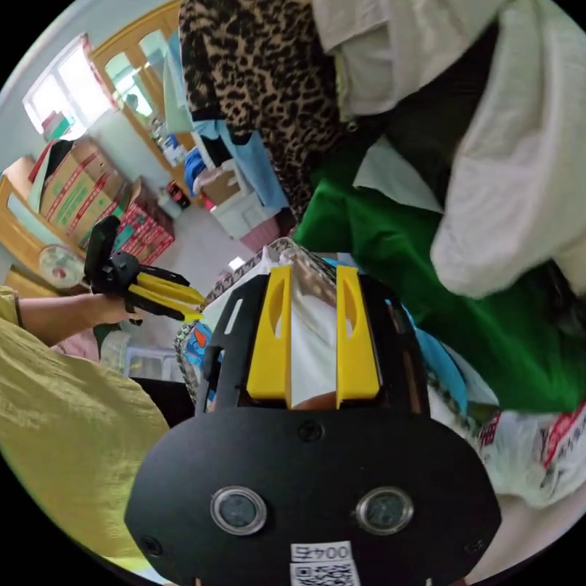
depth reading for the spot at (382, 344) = 7 centimeters
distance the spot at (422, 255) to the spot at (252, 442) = 28 centimeters
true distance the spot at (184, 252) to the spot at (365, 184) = 221 centimeters
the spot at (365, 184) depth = 26 centimeters
